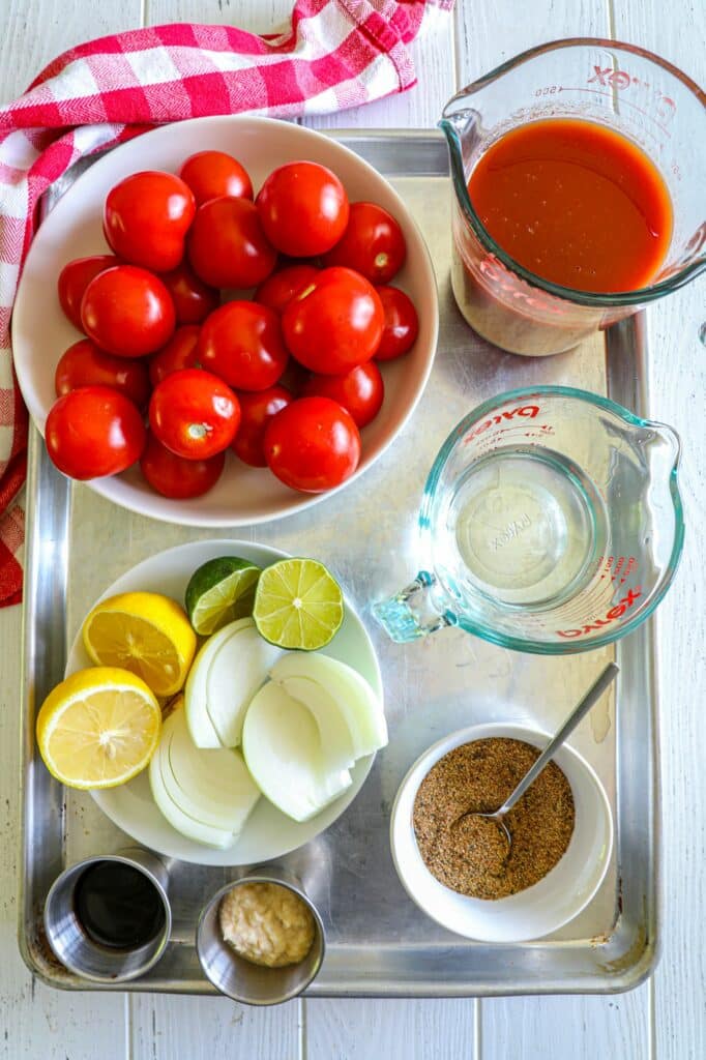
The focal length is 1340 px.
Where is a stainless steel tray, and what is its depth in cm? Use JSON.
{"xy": [413, 685], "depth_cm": 71.8}
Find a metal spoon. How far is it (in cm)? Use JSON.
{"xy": [549, 752], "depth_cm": 68.1}
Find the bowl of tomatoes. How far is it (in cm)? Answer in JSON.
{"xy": [223, 322], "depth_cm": 66.3}
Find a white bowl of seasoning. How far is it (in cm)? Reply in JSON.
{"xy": [526, 901], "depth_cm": 69.7}
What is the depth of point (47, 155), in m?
0.71
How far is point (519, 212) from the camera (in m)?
0.66
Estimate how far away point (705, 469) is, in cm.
75.0
